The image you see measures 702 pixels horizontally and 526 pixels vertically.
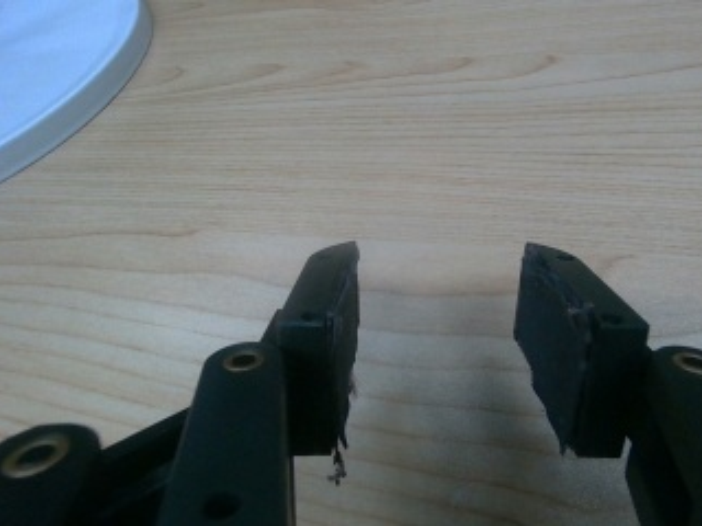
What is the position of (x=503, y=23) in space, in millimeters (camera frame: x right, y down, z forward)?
(67, -105, 203)

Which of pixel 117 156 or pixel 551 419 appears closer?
pixel 551 419

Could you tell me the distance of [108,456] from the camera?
64 millimetres

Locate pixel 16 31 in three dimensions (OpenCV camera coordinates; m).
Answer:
(-0.178, -0.124, 0.270)

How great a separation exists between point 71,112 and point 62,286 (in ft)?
0.294

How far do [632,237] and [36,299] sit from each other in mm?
189

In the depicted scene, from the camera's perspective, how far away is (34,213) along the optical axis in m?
0.193

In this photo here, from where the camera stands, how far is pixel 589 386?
0.227 ft

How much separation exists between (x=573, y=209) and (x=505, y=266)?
0.030m

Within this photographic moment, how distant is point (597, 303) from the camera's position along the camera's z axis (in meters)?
0.071

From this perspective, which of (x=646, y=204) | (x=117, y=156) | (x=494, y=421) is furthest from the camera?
(x=117, y=156)

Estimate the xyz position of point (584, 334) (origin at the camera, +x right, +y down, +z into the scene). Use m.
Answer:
(0.035, 0.011, 0.068)

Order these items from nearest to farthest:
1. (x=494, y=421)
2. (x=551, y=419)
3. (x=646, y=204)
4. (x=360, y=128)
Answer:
(x=551, y=419)
(x=494, y=421)
(x=646, y=204)
(x=360, y=128)

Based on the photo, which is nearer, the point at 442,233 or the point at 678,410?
the point at 678,410

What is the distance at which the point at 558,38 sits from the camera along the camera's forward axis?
0.189 m

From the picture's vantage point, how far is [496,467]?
106 mm

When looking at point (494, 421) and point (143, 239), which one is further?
point (143, 239)

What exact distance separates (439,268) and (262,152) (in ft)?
0.288

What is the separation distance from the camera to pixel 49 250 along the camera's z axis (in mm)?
179

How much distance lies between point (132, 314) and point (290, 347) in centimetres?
9.8

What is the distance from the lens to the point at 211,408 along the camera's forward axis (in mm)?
63

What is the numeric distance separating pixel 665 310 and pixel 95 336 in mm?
164

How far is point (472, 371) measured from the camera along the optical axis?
12.0 centimetres
